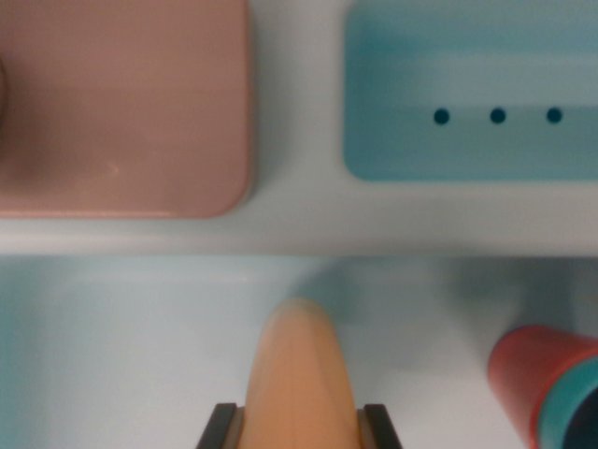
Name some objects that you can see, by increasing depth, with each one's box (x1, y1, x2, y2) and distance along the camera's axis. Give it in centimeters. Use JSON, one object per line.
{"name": "brown plastic container", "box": [0, 0, 251, 218], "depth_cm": 11.1}
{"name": "red cup", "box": [488, 326, 598, 449], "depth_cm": 15.7}

